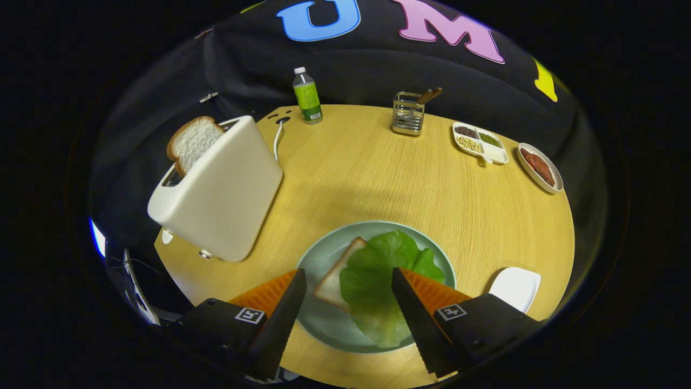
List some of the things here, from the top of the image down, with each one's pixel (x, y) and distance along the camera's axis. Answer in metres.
1. green labeled bottle: [304, 85], 0.369 m
2. metal wire basket: [408, 115], 0.371 m
3. white divided tray: [496, 155], 0.318 m
4. white toaster: [221, 206], 0.185 m
5. white bread slice: [328, 289], 0.177 m
6. green plate: [334, 327], 0.166 m

